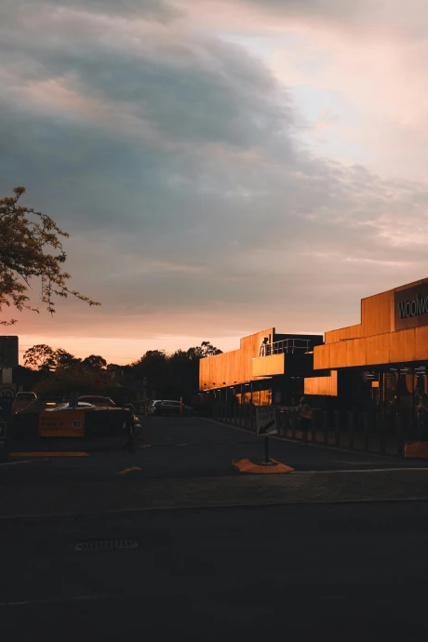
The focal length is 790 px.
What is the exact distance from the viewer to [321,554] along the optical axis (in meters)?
8.37

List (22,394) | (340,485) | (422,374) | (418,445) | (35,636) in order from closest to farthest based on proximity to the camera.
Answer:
(35,636) < (340,485) < (418,445) < (422,374) < (22,394)

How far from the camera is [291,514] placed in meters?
11.2

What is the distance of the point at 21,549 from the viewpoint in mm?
9009

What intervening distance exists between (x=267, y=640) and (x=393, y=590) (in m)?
1.76

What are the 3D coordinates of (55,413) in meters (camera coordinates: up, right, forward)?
(-3.22, -5.52, 27.53)

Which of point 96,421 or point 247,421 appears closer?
point 96,421

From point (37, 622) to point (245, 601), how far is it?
1658 millimetres

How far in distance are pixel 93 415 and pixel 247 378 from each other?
1945 inches

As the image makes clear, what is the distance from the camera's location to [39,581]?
7.35 meters

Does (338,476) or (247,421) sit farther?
(247,421)

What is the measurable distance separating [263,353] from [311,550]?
2353 inches

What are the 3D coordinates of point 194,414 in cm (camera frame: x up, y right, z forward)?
(-820, -167, 6921)

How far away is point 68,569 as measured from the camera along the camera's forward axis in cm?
785

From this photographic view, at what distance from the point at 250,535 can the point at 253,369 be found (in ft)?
191

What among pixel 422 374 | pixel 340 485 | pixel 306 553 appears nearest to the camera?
pixel 306 553

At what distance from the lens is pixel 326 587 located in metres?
6.88

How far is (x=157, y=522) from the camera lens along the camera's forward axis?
35.1ft

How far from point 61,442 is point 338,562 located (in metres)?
20.5

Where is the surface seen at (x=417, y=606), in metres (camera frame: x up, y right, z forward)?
(-2.25, 1.60, 6.25)

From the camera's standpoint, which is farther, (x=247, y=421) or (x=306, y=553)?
(x=247, y=421)

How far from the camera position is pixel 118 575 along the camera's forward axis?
7541 millimetres

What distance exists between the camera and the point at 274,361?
2429 inches
